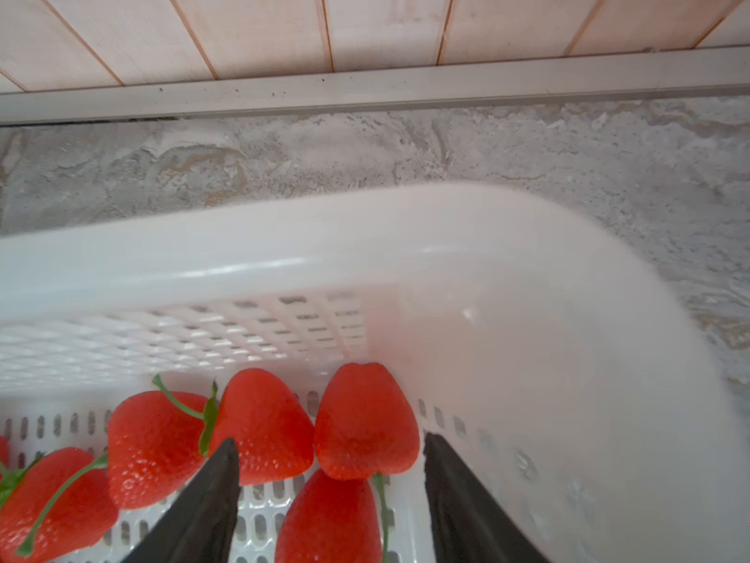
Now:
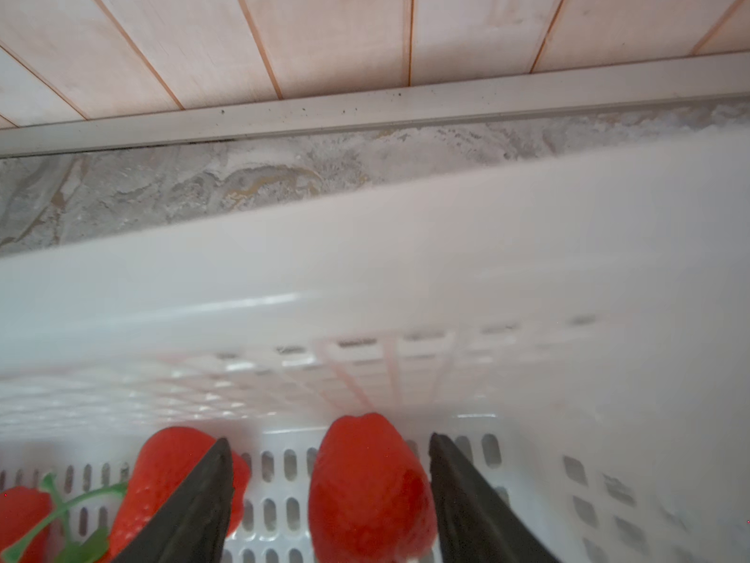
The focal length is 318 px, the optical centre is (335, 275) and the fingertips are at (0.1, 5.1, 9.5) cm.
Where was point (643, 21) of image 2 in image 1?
[521, 25]
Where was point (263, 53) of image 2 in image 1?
[193, 35]
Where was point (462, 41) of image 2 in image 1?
[373, 35]
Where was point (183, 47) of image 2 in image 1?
[115, 26]
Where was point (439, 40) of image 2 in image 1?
[352, 32]
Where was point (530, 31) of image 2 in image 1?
[429, 28]
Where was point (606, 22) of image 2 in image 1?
[491, 24]
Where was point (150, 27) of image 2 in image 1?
[80, 7]
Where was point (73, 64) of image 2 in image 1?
[6, 37]
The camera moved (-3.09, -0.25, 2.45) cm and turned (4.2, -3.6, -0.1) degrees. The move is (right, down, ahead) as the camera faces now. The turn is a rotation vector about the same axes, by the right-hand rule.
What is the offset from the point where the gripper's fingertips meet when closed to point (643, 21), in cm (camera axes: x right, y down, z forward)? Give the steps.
Same point in image 1: (521, 25)
Lens distortion: small
With the camera's turn undone = (521, 25) rotated by (-4.2, 3.6, 0.1) degrees = (538, 52)
Disparity in x = 538 − 643 = -105 px
Pixels from centre = 538 − 335 = 203 px
Depth = (focal length × move right − pixels from centre × move ahead) ÷ disparity = (318 × (-3.09) − 203 × 2.45) ÷ (-105) = (-982.62 − 497.35) ÷ (-105) = -1479.97 ÷ (-105) = 14.1 cm
Right of the camera ≈ 13.8 cm
Down from the camera ≈ -10.5 cm
Offset = (right, down, depth) − fingertips = (13.8, -10.5, 14.1) − (0.1, 5.1, 9.5) = (13.7, -15.6, 4.6) cm
If I closed now, would that point be between the fingertips? no
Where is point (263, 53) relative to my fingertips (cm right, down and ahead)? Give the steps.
Same point in image 1: (193, 35)
Lens distortion: small
With the camera's turn undone = (193, 35) rotated by (-4.2, 3.6, 0.1) degrees = (223, 75)
Disparity in x = 223 − 263 = -40 px
Pixels from centre = 223 − 335 = -112 px
Depth = (focal length × move right − pixels from centre × move ahead) ÷ disparity = (318 × (-3.09) − (-112) × 2.45) ÷ (-40) = (-982.62 − (-274.4)) ÷ (-40) = -708.22 ÷ (-40) = 17.7 cm
Right of the camera ≈ -3.9 cm
Down from the camera ≈ -11.5 cm
Offset = (right, down, depth) − fingertips = (-3.9, -11.5, 17.7) − (0.1, 5.1, 9.5) = (-4.0, -16.6, 8.2) cm
If I closed now, would that point be between the fingertips? no
